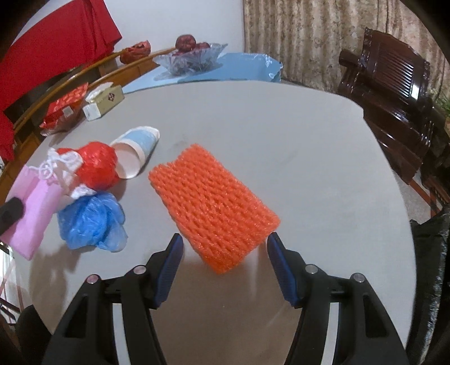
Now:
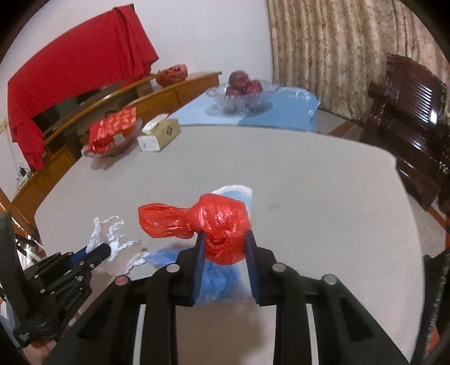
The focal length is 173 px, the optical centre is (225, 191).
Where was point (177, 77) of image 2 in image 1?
[140, 53]
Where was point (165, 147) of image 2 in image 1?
[106, 113]
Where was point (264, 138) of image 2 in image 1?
[199, 89]
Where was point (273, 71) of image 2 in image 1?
[244, 46]
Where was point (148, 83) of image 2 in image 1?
[114, 63]
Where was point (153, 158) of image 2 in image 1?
[94, 124]
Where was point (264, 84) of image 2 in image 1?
[214, 45]
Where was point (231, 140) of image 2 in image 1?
[165, 95]
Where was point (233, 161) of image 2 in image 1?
[158, 111]
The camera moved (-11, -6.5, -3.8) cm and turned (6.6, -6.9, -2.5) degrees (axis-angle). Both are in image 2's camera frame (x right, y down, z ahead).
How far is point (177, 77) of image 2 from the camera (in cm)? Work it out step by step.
In image 1: (140, 53)
Lens distortion: too large to triangulate
Depth ≈ 106.3 cm
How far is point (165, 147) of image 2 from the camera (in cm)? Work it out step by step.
In image 1: (106, 113)
Lens distortion: too large to triangulate
Depth ≈ 48.7 cm
